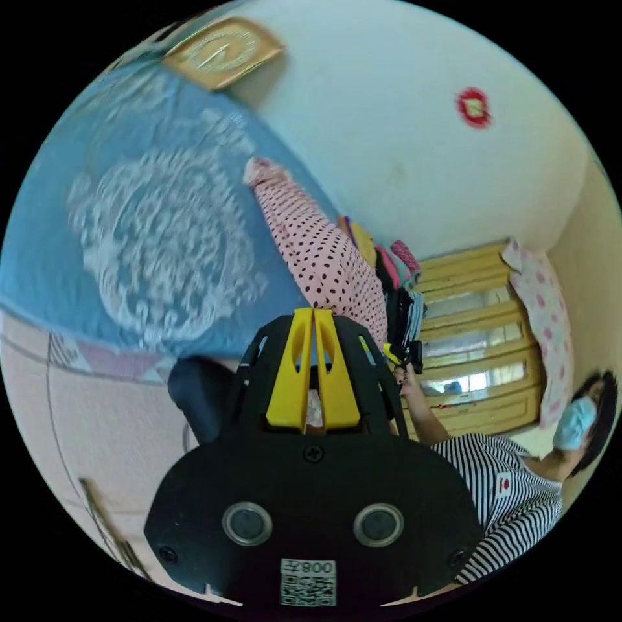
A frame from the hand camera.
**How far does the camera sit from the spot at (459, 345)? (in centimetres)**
197.8 cm

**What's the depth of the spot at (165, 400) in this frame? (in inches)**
30.2 in

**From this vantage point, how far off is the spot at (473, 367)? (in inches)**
71.0 in

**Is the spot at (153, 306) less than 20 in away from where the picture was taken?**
yes

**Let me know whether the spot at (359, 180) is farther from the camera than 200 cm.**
no

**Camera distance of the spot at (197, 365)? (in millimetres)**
390 mm

